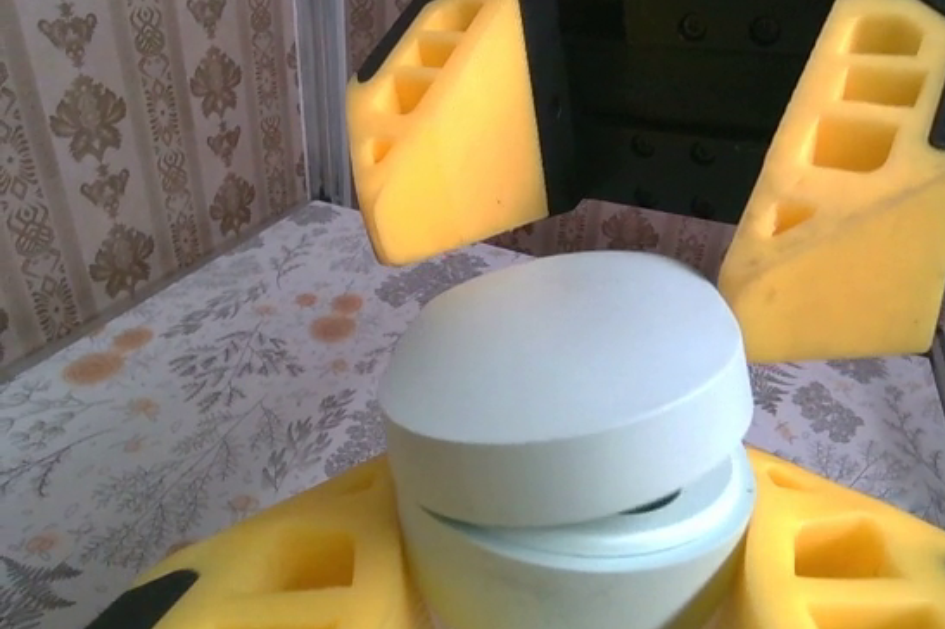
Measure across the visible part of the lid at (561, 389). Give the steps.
Real span ≈ 3.5 cm
Edge pixels: (386, 420), (743, 358)
Span in pixels = sqrt((743 - 386)^2 + (420 - 358)^2) = 362 px
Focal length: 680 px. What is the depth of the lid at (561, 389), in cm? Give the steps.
Distance from the camera = focal length * real span / span in pixels = 680 * 3.5 / 362 = 6.6 cm
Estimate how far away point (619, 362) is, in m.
0.07
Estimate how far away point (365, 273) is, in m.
0.69
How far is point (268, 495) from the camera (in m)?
0.44
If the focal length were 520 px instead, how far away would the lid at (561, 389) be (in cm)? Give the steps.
Distance from the camera = focal length * real span / span in pixels = 520 * 3.5 / 362 = 5.0 cm
